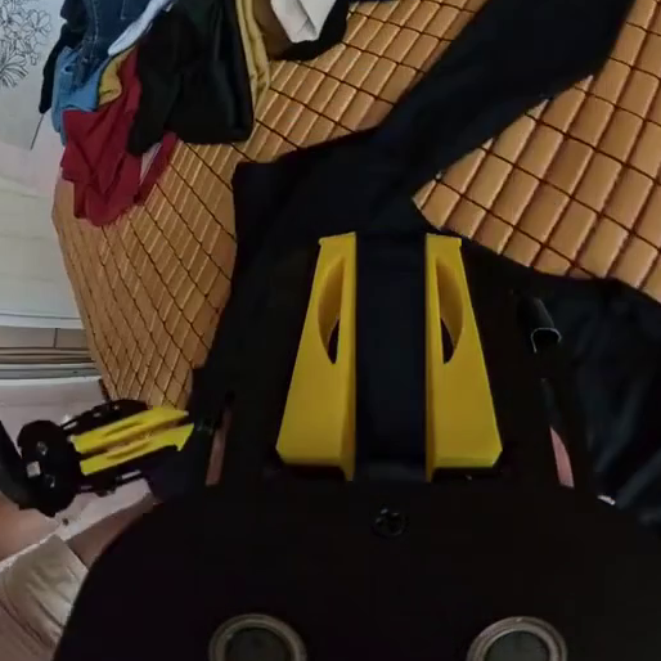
Input: Which sits in front relative to the camera, the surface at (625, 1) or the surface at (410, 18)? Format: JSON
Output: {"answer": "surface at (625, 1)"}
Input: Depth estimate for the surface at (241, 278), please. Report lengths in cm. Format: JSON
Output: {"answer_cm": 34.2}
Input: How much greater is the camera distance to the surface at (104, 57) than to the surface at (413, 413) in cm? Format: JSON
Output: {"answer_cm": 15.3}
Input: Depth of the surface at (500, 35) from the viewer in cm? Format: JSON
Output: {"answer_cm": 18.8}
Input: In this picture, how far from the camera is the surface at (509, 43) in cm? Format: JSON
Output: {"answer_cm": 18.6}
Input: Find the distance between the surface at (410, 18) and the surface at (500, 35). Report lengths in cm. Format: JSON
Output: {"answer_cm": 9.2}
